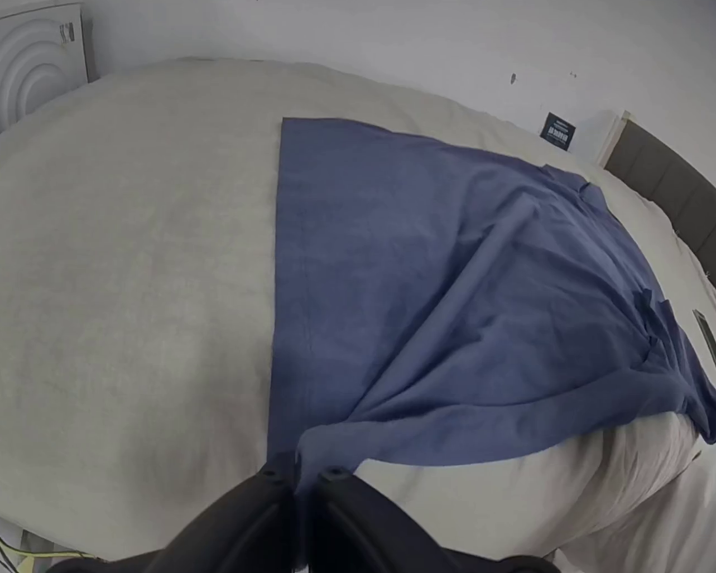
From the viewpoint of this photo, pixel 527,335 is 22.2 cm away.
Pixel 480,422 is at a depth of 16.5 cm.
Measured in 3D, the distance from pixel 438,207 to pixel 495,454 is 22.4 cm.
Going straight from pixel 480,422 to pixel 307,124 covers 39.5 cm.
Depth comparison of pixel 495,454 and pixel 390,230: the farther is pixel 390,230.
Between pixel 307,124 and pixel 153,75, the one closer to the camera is pixel 307,124.
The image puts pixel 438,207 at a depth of 30.3 cm.
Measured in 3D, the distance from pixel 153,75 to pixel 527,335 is 93.9 cm.
